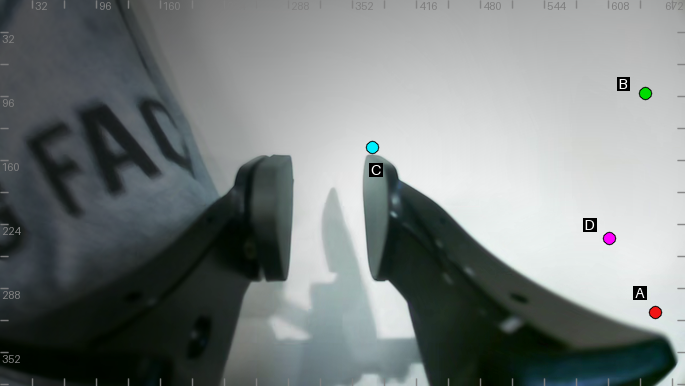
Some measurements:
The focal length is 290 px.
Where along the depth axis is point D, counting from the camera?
Approximately 181 mm.
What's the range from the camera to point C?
Roughly 172 mm.
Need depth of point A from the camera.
180 mm.
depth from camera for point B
It's roughly 186 mm from the lens.
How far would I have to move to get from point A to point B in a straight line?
Around 139 mm, point to point.
